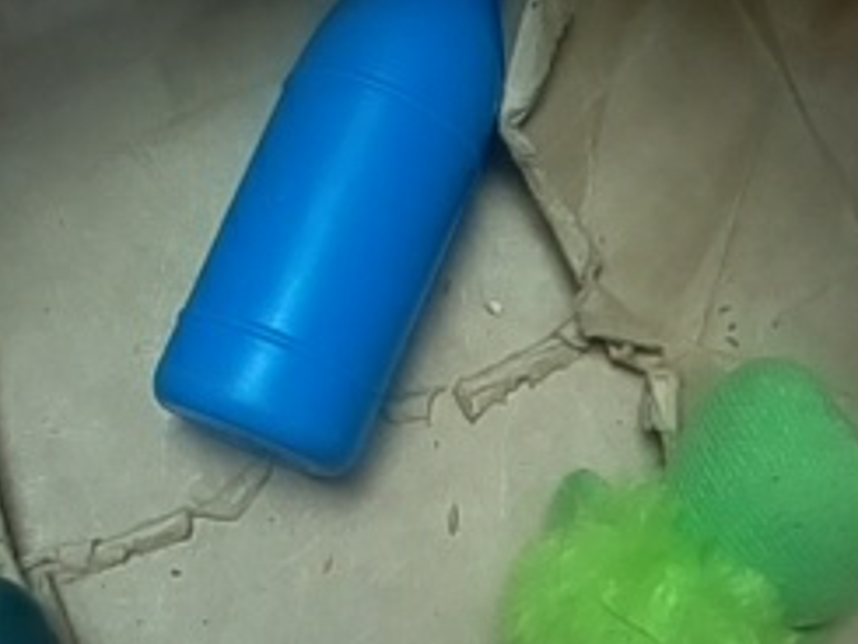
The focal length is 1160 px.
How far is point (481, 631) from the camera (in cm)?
19.2
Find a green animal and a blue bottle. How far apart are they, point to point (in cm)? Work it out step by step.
Green animal: at (695, 593), depth ~ 16.1 cm
Blue bottle: at (348, 197), depth ~ 17.1 cm
Gap in the image plane ~ 7.6 cm
Depth gap = 17.1 - 16.1 = 1.0 cm
Straight-line distance = sqrt(gap in the image plane**2 + depth gap**2) = sqrt(7.6**2 + 1.0**2) = 7.7 cm
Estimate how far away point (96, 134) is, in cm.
19.4
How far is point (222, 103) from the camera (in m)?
0.196
